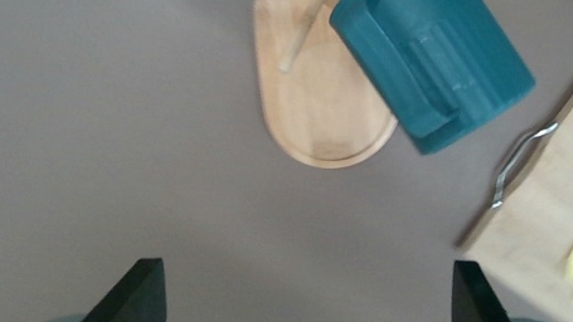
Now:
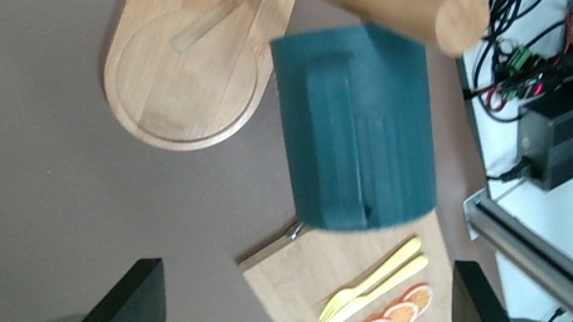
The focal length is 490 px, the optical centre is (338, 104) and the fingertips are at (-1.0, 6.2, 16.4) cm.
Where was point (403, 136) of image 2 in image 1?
[458, 38]
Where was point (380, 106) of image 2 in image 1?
[422, 22]
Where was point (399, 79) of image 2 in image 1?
out of view
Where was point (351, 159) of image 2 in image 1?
[405, 73]
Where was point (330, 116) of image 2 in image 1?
[372, 48]
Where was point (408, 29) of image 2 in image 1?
out of view
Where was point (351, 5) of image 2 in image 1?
out of view
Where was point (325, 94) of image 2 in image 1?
[359, 34]
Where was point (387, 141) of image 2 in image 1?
[443, 46]
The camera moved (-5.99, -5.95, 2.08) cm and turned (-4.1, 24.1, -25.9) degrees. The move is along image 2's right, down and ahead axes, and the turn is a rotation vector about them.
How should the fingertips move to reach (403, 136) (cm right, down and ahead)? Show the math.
In image 1: (458, 38)
Lens distortion: small
Corrected for the turn = (458, 38) rotated by (4.1, -24.1, 25.9) degrees = (280, 17)
Disparity in x = 280 − 403 = -123 px
Pixels from centre = 280 − 338 = -58 px
Depth = (focal length × move right − pixels from centre × move ahead) ÷ disparity = (490 × (-5.99) − (-58) × 2.08) ÷ (-123) = (-2935.1 − (-120.64)) ÷ (-123) = -2814.46 ÷ (-123) = 22.9 cm
Right of the camera = (x − centre x) × depth ÷ focal length = (403 − 338) × 22.9 ÷ 490 = 3.0 cm
Down from the camera = (y − centre y) × depth ÷ focal length = (136 − 104) × 22.9 ÷ 490 = 1.5 cm
From the fingertips = (right, down, depth) − fingertips = (3.0, 1.5, 22.9) − (-1.0, 6.2, 16.4) = (4.0, -4.7, 6.5) cm
Is that point where the fingertips would close? no
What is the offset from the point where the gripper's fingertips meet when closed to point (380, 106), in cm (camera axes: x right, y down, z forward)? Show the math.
In image 1: (422, 22)
Lens distortion: small
Corrected for the turn = (422, 22) rotated by (4.1, -24.1, 25.9) degrees = (256, -15)
Disparity in x = 256 − 380 = -124 px
Pixels from centre = 256 − 338 = -82 px
Depth = (focal length × move right − pixels from centre × move ahead) ÷ disparity = (490 × (-5.99) − (-82) × 2.08) ÷ (-124) = (-2935.1 − (-170.56)) ÷ (-124) = -2764.54 ÷ (-124) = 22.3 cm
Right of the camera = (x − centre x) × depth ÷ focal length = (380 − 338) × 22.3 ÷ 490 = 1.9 cm
Down from the camera = (y − centre y) × depth ÷ focal length = (106 − 104) × 22.3 ÷ 490 = 0.1 cm
From the fingertips = (right, down, depth) − fingertips = (1.9, 0.1, 22.3) − (-1.0, 6.2, 16.4) = (2.9, -6.1, 5.9) cm
Is that point where the fingertips would close? no
